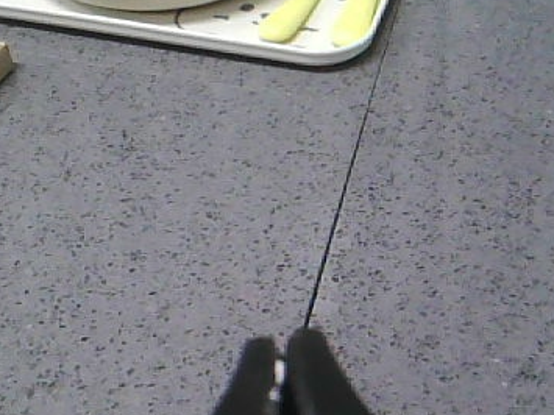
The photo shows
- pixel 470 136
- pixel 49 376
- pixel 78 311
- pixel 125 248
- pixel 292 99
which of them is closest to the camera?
pixel 49 376

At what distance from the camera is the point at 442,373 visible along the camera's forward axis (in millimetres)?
289

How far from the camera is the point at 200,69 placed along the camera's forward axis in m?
0.45

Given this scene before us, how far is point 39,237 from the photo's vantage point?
1.131 feet

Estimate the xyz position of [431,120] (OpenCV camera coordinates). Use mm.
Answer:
(82, -46, 408)

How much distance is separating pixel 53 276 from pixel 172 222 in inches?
2.25

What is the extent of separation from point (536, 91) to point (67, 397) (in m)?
0.29

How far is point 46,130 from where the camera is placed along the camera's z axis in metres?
0.40

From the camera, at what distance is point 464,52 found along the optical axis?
45.9 centimetres

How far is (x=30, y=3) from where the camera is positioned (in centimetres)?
50.3

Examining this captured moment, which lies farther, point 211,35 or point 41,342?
point 211,35

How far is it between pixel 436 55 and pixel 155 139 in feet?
0.58

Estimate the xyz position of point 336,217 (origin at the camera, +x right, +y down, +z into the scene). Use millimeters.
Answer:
(27, 5, 353)

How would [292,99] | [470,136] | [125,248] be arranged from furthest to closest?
[292,99] → [470,136] → [125,248]

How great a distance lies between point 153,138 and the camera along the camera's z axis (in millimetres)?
399

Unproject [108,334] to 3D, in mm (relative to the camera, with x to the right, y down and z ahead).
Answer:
(-66, 50, 305)

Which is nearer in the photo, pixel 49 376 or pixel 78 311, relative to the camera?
pixel 49 376

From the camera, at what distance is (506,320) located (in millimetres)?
308

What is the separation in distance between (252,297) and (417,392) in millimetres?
77

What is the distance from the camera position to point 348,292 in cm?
31.9

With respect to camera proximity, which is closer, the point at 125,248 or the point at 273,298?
the point at 273,298

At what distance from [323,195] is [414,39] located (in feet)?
0.52

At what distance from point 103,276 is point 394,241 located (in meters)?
0.13
